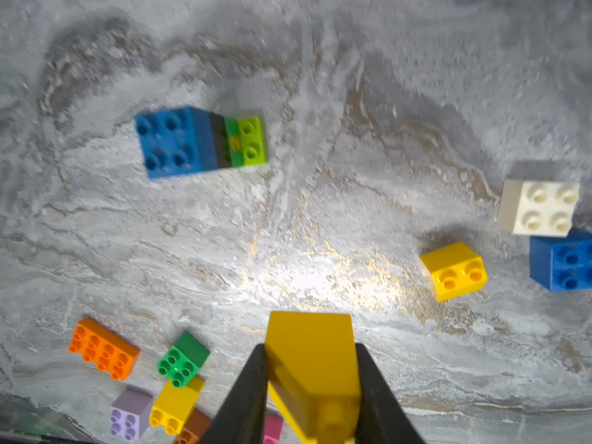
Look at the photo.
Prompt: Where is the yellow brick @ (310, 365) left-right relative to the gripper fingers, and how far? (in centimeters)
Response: Looks like 0.1 centimetres to the left.

